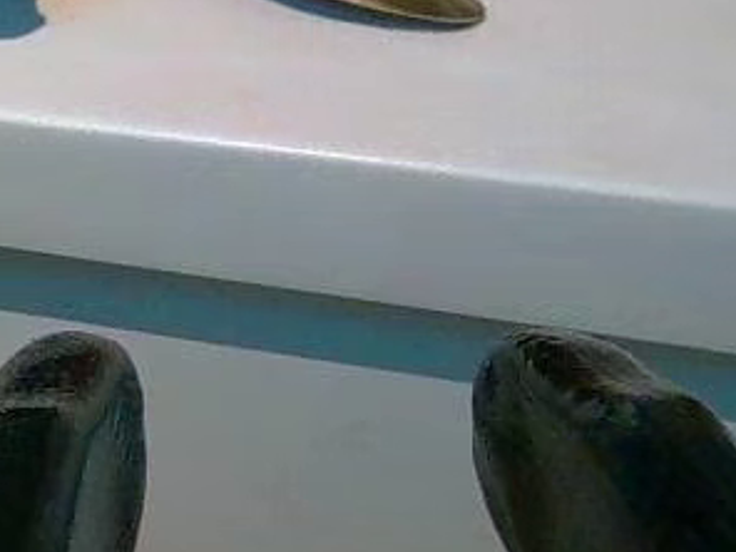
Which is farther from the spot the photo was taken from, the point at (341, 334) or the point at (533, 414)?
A: the point at (341, 334) B: the point at (533, 414)
A
More than 3 cm between the camera and the point at (635, 535)?
A: Yes B: No
A
How long would a straight line from the point at (53, 523) to the point at (533, 414) be?
A: 2.9 cm B: 4.4 cm C: 2.0 cm
B
How far away does the point at (150, 63) sit from the point where this was shot?
A: 20.3 cm B: 11.0 cm
A
what depth is the point at (446, 180) at
A: 18.2 cm B: 33.5 cm
A
Looking at this photo, is the point at (297, 103) or the point at (53, 523) farther from where the picture was taken?
A: the point at (53, 523) B: the point at (297, 103)
B
